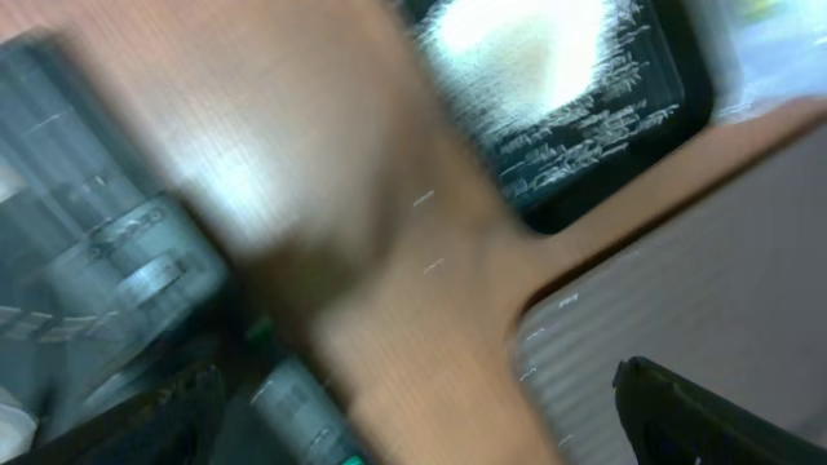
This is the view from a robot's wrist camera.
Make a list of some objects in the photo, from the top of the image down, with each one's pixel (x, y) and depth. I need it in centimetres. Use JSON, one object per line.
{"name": "clear plastic bag", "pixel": [764, 54], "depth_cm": 31.9}
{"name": "black electronic device", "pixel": [653, 92], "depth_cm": 31.9}

